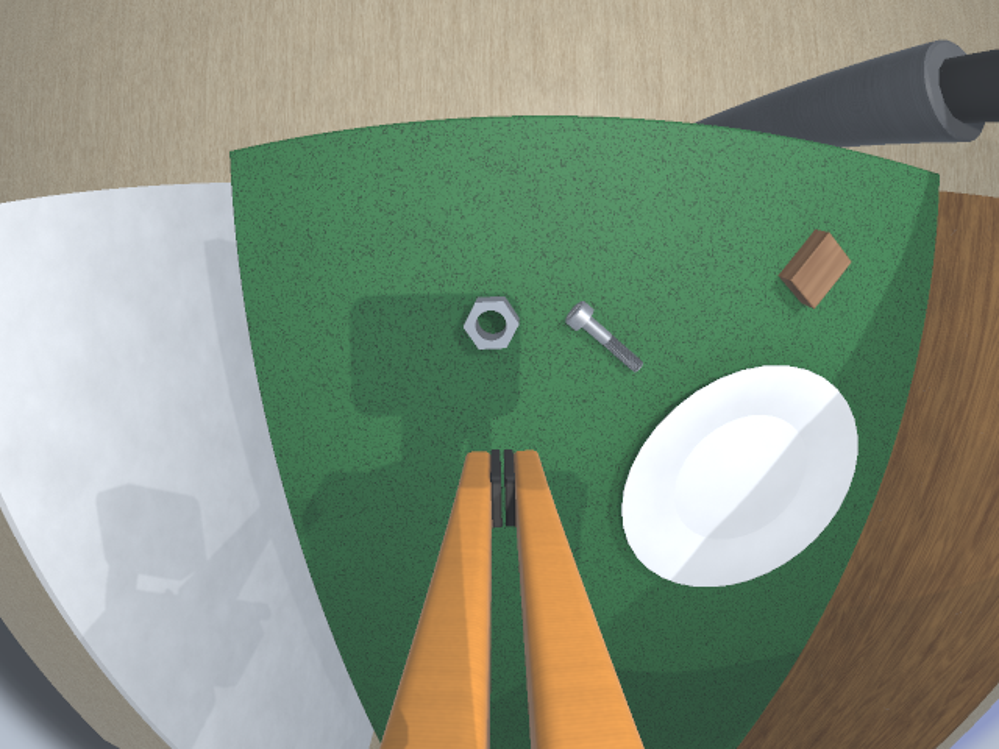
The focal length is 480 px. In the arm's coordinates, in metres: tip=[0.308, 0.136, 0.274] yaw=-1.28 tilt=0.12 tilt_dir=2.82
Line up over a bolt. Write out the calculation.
Bolt: pixel (601, 334)
Going straight down, the gripper lands at: (519, 293)
Error right in the picture ≈ 0.055 m
Error up in the picture ≈ -0.025 m
Picture right, in the arm's axes = (cos(yaw), sin(yaw)) = (cos(-1.28), sin(-1.28)) = (0.287, -0.958)
Picture up, in the arm's axes = (-sin(yaw), cos(yaw)) = (0.958, 0.287)
Move = error right × picture right + error up × picture up = 0.055 × (0.287, -0.958) + (-0.025) × (0.958, 0.287) = (-0.008, -0.060) m
New position = tip + move = (0.308, 0.136) + (-0.008, -0.060) = (0.300, 0.076) m
Distance to move = √((-0.008)² + (-0.060)²) = 0.061 m
Lined up to begin with (within 0.02 m)? 0.061 ≥ 0.02, so no
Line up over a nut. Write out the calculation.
Nut: pixel (484, 336)
Going straight down, the gripper lands at: (519, 293)
Error right in the picture ≈ -0.024 m
Error up in the picture ≈ -0.026 m
Picture right, in the arm's axes = (cos(yaw), sin(yaw)) = (cos(-1.28), sin(-1.28)) = (0.287, -0.958)
Picture up, in the arm's axes = (-sin(yaw), cos(yaw)) = (0.958, 0.287)
Move = error right × picture right + error up × picture up = -0.024 × (0.287, -0.958) + (-0.026) × (0.958, 0.287) = (-0.032, 0.016) m
New position = tip + move = (0.308, 0.136) + (-0.032, 0.016) = (0.276, 0.152) m
Distance to move = √((-0.032)² + 0.016²) = 0.036 m
Lined up to begin with (within 0.02 m)? 0.036 ≥ 0.02, so no
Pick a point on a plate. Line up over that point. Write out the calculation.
Plate: pixel (740, 476)
Going straight down, the gripper lands at: (519, 293)
Error right in the picture ≈ 0.185 m
Error up in the picture ≈ -0.150 m
Picture right, in the arm's axes = (cos(yaw), sin(yaw)) = (cos(-1.28), sin(-1.28)) = (0.287, -0.958)
Picture up, in the arm's axes = (-sin(yaw), cos(yaw)) = (0.958, 0.287)
Move = error right × picture right + error up × picture up = 0.185 × (0.287, -0.958) + (-0.150) × (0.958, 0.287) = (-0.091, -0.220) m
New position = tip + move = (0.308, 0.136) + (-0.091, -0.220) = (0.217, -0.084) m
Distance to move = √((-0.091)² + (-0.220)²) = 0.238 m
Lined up to begin with (within 0.02 m)? 0.238 ≥ 0.02, so no
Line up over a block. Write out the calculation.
Block: pixel (815, 269)
Going straight down, the gripper lands at: (519, 293)
Error right in the picture ≈ 0.211 m
Error up in the picture ≈ 0.027 m
Picture right, in the arm's axes = (cos(yaw), sin(yaw)) = (cos(-1.28), sin(-1.28)) = (0.287, -0.958)
Picture up, in the arm's axes = (-sin(yaw), cos(yaw)) = (0.958, 0.287)
Move = error right × picture right + error up × picture up = 0.211 × (0.287, -0.958) + 0.027 × (0.958, 0.287) = (0.086, -0.194) m
New position = tip + move = (0.308, 0.136) + (0.086, -0.194) = (0.394, -0.058) m
Distance to move = √(0.086² + (-0.194)²) = 0.212 m
Lined up to begin with (within 0.02 m)? 0.212 ≥ 0.02, so no
